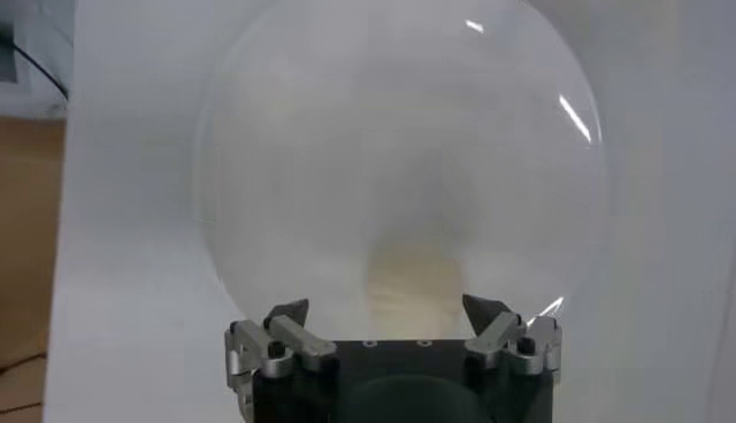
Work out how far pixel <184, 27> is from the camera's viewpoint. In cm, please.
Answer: 25.9
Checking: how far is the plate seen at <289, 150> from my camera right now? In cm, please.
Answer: 27.3
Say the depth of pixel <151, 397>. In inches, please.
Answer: 10.9
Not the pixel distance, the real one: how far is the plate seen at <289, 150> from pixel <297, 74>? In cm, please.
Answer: 5.3
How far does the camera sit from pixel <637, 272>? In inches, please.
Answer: 13.9
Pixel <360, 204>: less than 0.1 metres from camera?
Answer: Nope
